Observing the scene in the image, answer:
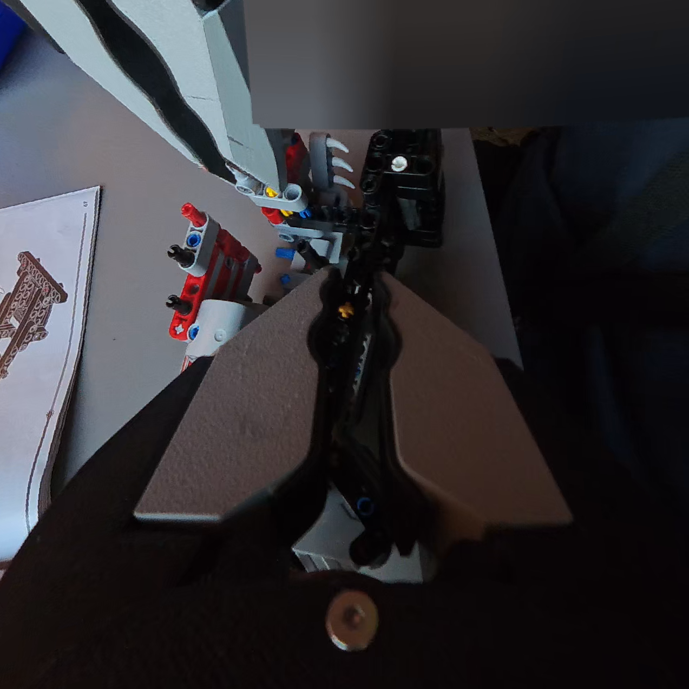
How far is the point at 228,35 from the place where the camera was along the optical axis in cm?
10.1

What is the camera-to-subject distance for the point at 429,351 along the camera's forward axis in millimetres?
97

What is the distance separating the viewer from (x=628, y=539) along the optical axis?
0.062 meters

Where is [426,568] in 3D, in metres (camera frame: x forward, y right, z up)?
(0.162, 0.030, -0.079)

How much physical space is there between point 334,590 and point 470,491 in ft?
0.086

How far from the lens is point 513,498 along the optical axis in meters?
0.068

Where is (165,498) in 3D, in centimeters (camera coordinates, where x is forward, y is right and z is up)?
(7.0, -2.7, -2.3)

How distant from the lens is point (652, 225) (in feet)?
0.430

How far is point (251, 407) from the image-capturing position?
84 mm

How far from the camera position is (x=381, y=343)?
0.107 meters

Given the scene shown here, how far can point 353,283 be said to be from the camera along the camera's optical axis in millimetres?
141

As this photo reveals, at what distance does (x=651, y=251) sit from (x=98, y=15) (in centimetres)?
17.5

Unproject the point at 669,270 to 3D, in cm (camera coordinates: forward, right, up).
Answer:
(12.9, 10.0, 2.3)

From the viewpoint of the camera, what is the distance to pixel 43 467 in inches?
7.85
